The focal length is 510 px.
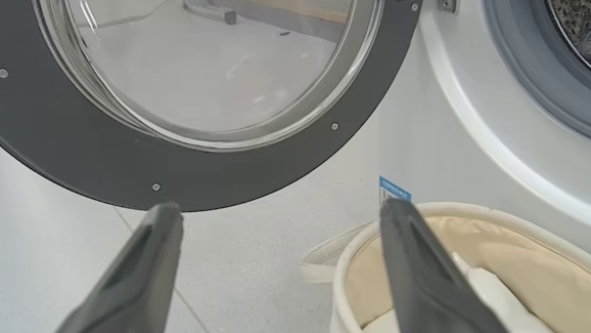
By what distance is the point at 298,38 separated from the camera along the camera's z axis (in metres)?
0.497

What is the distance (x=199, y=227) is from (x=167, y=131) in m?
0.499

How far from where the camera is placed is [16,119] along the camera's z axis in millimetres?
420

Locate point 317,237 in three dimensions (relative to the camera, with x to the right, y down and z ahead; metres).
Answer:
(0.036, 0.126, 0.896)

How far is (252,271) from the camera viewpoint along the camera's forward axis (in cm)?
83.9

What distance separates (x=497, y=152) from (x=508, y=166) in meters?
0.021

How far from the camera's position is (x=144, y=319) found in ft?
0.267

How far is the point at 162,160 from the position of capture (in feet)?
1.647

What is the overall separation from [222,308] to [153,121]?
398mm

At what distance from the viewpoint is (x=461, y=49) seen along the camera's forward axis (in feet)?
1.891

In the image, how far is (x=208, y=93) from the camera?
0.482m

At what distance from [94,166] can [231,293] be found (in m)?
0.396

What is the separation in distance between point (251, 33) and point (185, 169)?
6.10 inches

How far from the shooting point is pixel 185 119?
18.97 inches

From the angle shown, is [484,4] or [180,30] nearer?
[180,30]

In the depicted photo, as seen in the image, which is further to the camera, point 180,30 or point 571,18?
point 571,18

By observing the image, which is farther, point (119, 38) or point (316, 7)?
point (316, 7)

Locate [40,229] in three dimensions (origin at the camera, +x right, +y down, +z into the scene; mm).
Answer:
(-521, 128, 1007)

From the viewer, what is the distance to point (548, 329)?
564 millimetres

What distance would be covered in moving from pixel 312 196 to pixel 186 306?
34.4cm

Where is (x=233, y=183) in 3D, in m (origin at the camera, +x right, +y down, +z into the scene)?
(-0.069, 0.020, 0.552)
